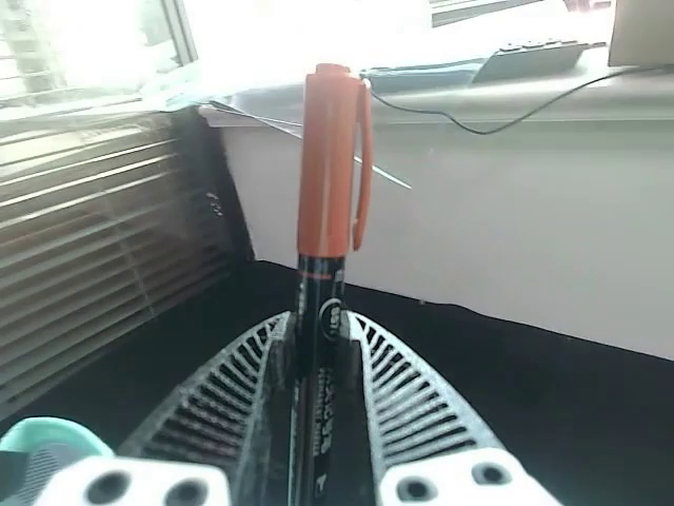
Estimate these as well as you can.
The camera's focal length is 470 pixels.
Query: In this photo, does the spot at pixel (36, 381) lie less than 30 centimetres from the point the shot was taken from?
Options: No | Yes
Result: No
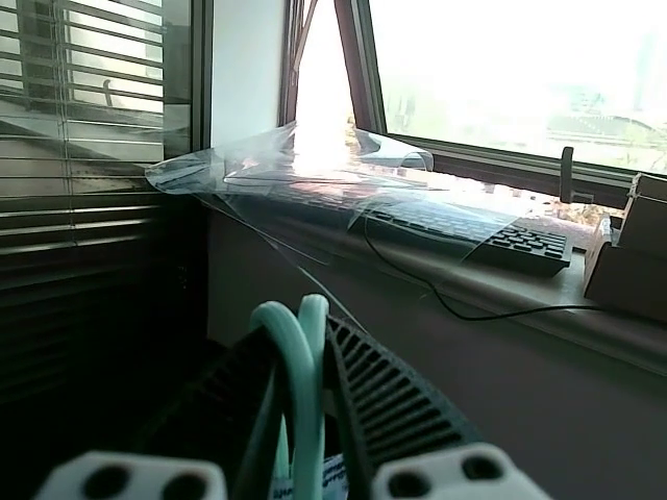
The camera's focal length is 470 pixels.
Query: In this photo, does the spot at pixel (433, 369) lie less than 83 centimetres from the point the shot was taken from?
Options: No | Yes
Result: Yes
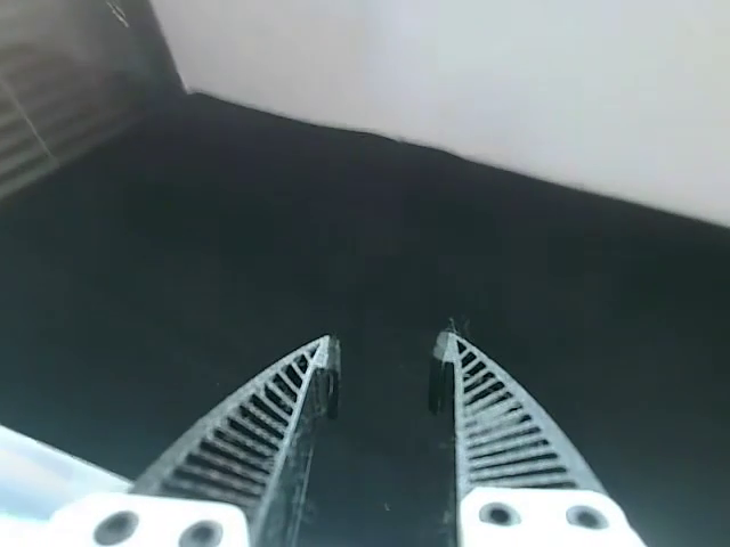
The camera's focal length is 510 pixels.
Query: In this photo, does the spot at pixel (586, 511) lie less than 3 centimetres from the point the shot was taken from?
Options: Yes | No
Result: No
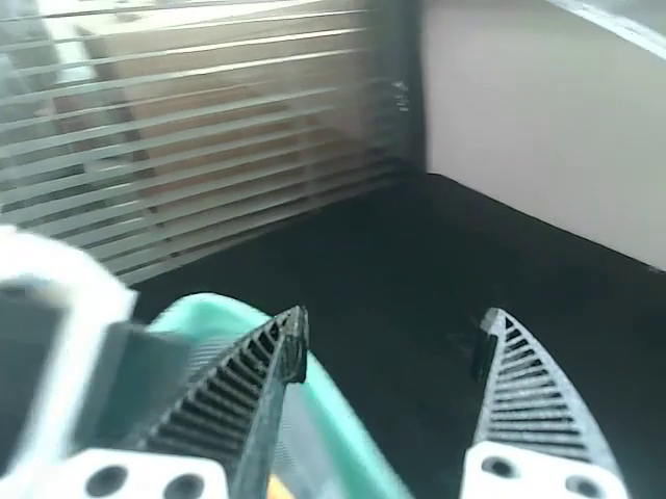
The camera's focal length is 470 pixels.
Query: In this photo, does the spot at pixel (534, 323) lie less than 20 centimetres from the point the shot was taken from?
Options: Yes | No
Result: No
